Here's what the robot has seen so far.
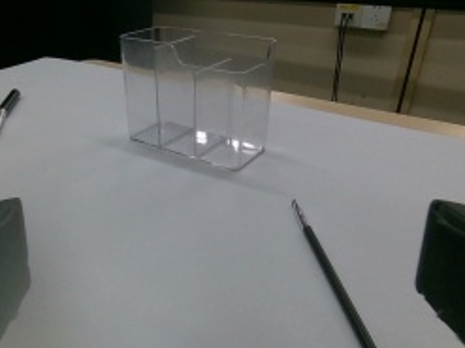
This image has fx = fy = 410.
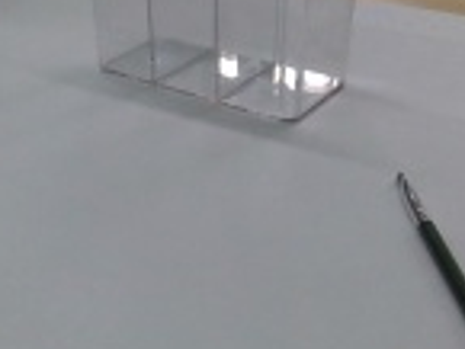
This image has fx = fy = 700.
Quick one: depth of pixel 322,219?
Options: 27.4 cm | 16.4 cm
27.4 cm
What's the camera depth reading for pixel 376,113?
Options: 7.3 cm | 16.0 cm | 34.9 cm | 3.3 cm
34.9 cm
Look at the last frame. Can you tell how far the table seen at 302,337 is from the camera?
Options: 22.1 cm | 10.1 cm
22.1 cm
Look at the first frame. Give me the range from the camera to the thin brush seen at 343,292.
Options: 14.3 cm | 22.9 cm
22.9 cm
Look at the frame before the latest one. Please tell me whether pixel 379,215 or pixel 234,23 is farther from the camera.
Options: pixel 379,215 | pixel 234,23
pixel 234,23
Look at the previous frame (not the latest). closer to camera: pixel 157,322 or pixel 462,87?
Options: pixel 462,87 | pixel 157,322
pixel 157,322
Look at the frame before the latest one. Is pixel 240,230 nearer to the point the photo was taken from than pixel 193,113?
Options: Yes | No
Yes
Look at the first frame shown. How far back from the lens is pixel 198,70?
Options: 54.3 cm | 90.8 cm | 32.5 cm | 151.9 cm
32.5 cm
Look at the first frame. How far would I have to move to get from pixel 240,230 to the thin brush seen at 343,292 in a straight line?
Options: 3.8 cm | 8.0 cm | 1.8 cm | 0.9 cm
8.0 cm
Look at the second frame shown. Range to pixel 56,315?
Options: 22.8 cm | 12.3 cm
22.8 cm
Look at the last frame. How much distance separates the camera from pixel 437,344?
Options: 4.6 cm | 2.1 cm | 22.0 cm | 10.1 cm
22.0 cm
